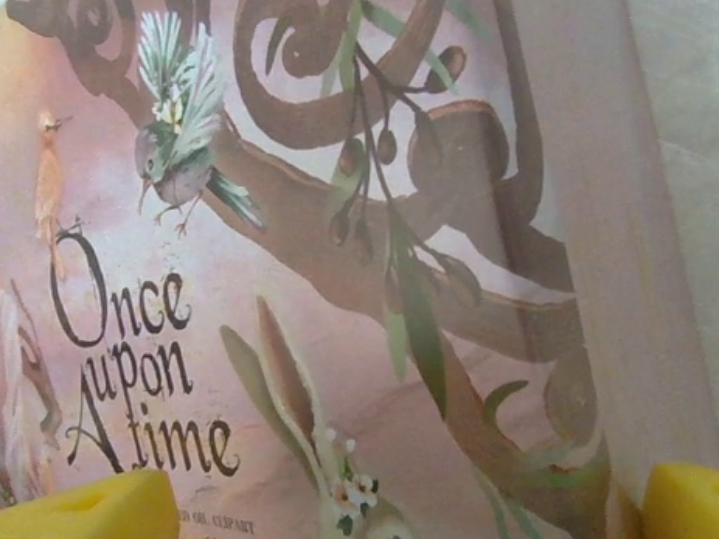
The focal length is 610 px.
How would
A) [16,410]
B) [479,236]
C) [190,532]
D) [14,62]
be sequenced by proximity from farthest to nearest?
[16,410]
[14,62]
[190,532]
[479,236]

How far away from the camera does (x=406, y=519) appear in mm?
82

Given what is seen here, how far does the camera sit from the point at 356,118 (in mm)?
79

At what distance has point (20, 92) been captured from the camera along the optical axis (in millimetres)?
145

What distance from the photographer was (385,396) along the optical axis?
0.08 metres

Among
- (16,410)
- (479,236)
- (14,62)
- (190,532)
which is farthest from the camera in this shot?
(16,410)

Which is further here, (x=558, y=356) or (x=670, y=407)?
(x=670, y=407)

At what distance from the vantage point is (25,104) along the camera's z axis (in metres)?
0.14

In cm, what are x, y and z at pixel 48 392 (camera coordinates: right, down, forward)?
(-7.8, 3.1, 15.7)

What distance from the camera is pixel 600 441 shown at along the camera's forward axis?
7.6 cm

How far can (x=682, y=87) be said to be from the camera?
130 millimetres

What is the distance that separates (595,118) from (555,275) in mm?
36

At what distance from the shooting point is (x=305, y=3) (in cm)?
8.2

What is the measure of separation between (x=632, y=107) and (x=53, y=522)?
4.73 inches

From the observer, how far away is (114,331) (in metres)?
0.13

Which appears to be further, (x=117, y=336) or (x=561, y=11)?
(x=117, y=336)

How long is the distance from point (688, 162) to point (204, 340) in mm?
109

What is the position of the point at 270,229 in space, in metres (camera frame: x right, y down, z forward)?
(-0.013, -0.006, 0.092)

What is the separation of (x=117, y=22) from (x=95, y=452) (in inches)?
3.72

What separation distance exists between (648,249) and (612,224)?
0.073 ft

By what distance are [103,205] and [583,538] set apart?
4.14 inches

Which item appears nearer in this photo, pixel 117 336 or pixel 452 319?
pixel 452 319

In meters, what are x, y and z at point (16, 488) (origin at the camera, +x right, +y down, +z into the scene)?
(-0.098, 0.063, 0.180)
